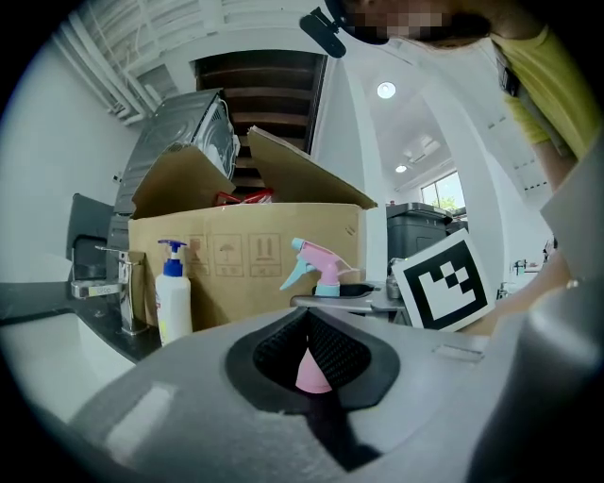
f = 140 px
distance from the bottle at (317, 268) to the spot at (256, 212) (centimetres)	12.5
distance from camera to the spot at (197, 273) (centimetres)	20.7
